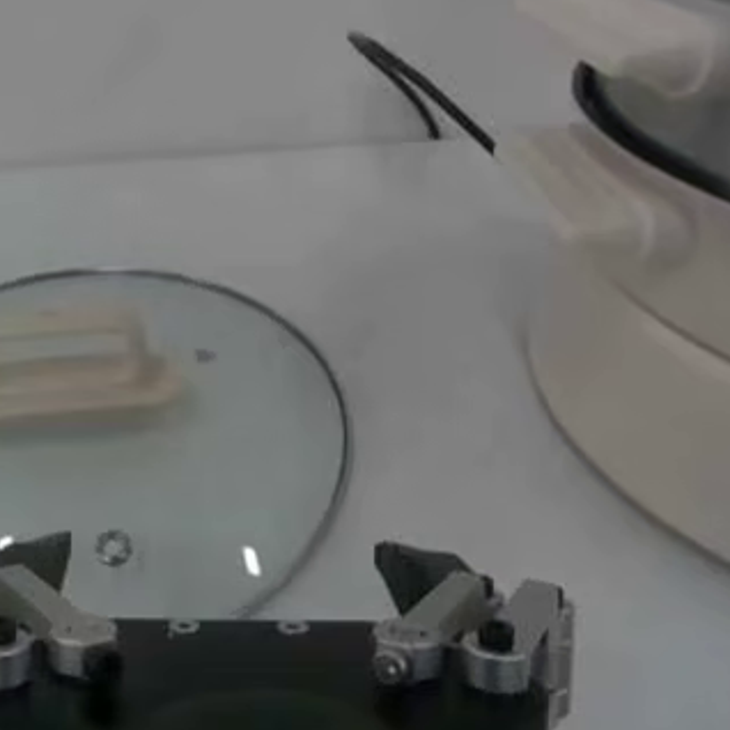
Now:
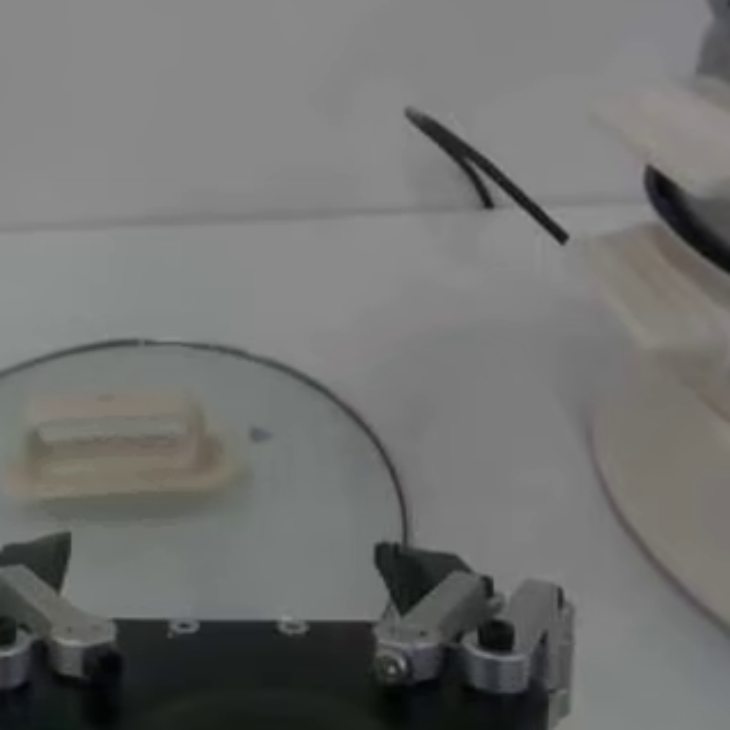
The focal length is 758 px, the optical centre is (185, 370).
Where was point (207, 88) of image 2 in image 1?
[149, 16]
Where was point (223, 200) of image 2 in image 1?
[169, 134]
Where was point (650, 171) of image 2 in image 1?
[578, 71]
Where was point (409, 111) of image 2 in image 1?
[353, 36]
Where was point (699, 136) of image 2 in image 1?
[616, 19]
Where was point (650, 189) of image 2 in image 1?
[577, 93]
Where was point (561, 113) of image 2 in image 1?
[503, 40]
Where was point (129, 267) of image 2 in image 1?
[75, 202]
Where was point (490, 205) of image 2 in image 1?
[436, 135]
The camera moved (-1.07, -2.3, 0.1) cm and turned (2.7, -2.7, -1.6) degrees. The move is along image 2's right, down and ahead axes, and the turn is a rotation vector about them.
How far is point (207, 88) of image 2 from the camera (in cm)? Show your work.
Same point in image 1: (149, 16)
Lens distortion: small
Corrected for the turn = (149, 16) rotated by (-2.7, 2.7, 1.6) degrees = (194, 59)
Parallax in y = 59 - 88 = -29 px
Pixels from centre = 59 - 370 = -311 px
Depth = (focal length * move down - pixels from centre * move ahead) / parallax = (758 * (-2.3) - (-311) * 0.1) / (-29) = (-1743.4 - (-31.1)) / (-29) = -1712.3 / (-29) = 59.0 cm
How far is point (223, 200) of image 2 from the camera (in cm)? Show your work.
Same point in image 1: (169, 134)
Lens distortion: small
Corrected for the turn = (169, 134) rotated by (-2.7, 2.7, 1.6) degrees = (211, 173)
Parallax in y = 173 - 200 = -27 px
Pixels from centre = 173 - 370 = -197 px
Depth = (focal length * move down - pixels from centre * move ahead) / parallax = (758 * (-2.3) - (-197) * 0.1) / (-27) = (-1743.4 - (-19.7)) / (-27) = -1723.7 / (-27) = 63.8 cm
